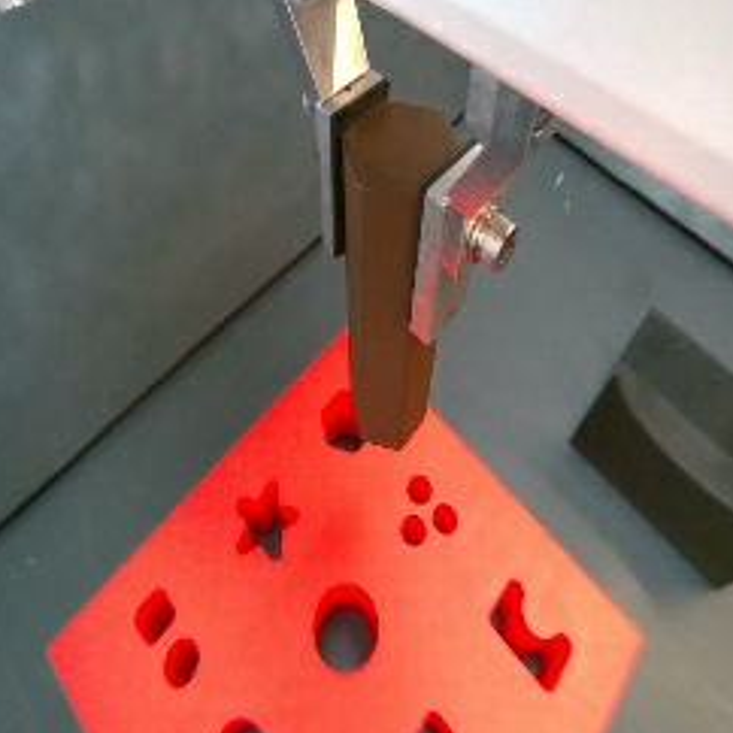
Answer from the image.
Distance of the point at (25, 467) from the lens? 12.4 inches
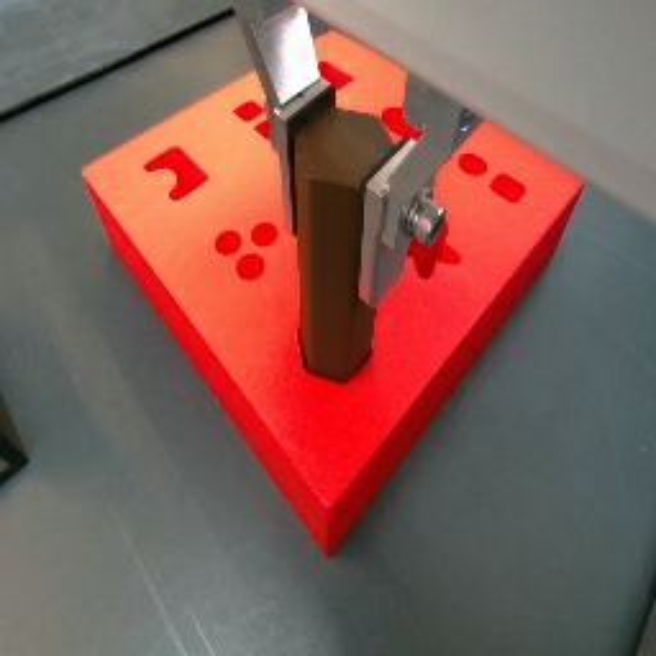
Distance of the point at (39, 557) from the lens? 7.2 inches
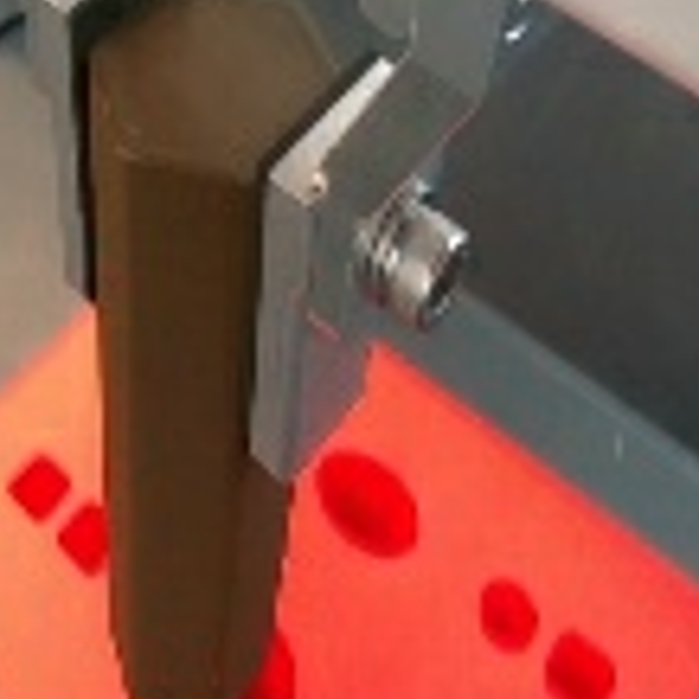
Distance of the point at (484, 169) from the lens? 17.8 inches
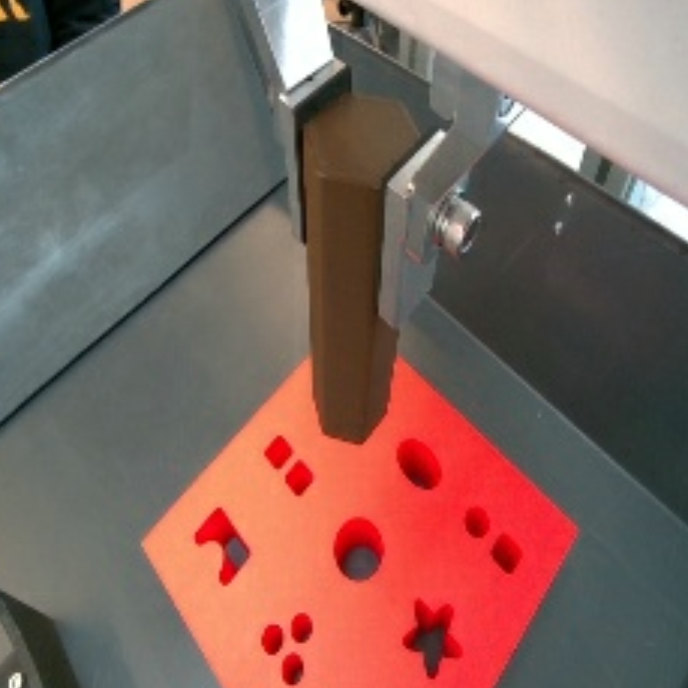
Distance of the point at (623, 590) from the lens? 14.1 inches
